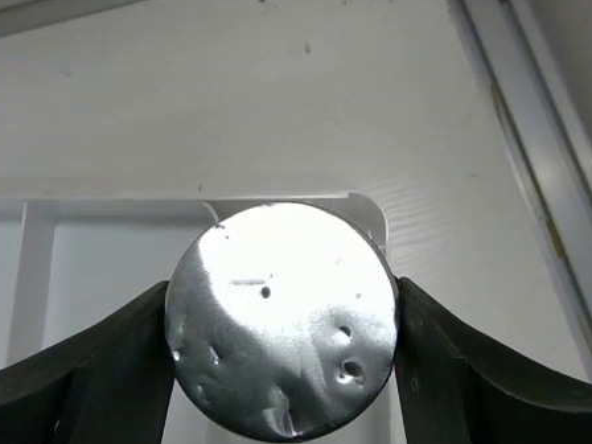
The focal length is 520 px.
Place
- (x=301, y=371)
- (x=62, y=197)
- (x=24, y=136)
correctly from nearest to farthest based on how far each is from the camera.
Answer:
(x=301, y=371), (x=62, y=197), (x=24, y=136)

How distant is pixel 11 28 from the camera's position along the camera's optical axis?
332 mm

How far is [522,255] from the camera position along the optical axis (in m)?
0.283

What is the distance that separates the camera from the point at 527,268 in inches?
11.09

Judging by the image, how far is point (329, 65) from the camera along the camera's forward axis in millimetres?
314

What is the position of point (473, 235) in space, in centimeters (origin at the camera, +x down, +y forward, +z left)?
(0.8, 28.6, -9.8)

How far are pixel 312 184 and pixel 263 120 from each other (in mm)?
49

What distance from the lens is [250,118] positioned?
308mm

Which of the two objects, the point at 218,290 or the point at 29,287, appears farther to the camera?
the point at 29,287

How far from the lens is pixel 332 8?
0.323 m

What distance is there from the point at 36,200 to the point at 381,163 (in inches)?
7.25

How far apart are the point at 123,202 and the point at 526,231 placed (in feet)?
0.710

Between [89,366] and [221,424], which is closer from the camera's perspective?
[89,366]

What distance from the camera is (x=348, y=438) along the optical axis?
259mm

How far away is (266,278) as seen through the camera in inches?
4.81

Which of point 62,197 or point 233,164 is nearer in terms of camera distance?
point 62,197

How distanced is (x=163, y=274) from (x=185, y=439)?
86 mm

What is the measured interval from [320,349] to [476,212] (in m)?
0.199

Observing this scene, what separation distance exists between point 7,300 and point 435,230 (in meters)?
0.238

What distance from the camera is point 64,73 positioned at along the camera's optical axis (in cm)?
31.9

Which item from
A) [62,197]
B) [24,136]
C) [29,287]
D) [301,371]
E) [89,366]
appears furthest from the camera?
[24,136]

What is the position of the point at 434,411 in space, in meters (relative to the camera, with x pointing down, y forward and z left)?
(0.036, 0.098, -0.026)

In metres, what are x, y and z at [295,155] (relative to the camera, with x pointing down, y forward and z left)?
(-0.038, 0.301, 0.000)
